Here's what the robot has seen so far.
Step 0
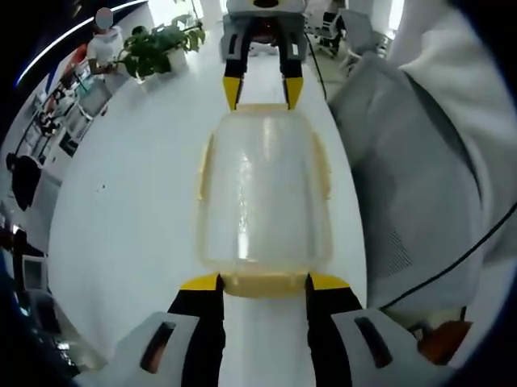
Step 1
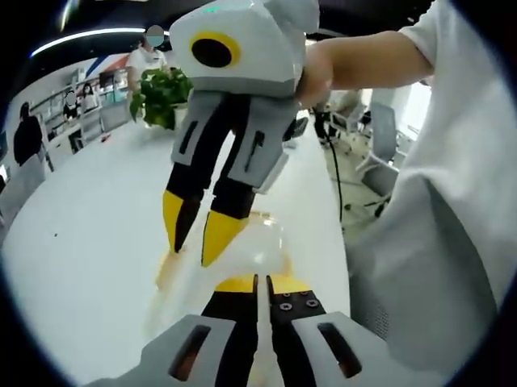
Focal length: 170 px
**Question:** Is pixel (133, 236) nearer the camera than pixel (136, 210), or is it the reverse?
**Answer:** pixel (133, 236)

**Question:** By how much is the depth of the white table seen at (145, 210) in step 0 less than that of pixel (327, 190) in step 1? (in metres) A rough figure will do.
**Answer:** 0.10 meters

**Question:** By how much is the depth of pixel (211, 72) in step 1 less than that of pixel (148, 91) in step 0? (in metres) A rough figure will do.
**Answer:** 0.43 meters

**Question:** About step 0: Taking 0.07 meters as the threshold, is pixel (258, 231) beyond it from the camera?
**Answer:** yep

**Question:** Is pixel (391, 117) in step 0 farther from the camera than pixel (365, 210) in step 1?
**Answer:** nope

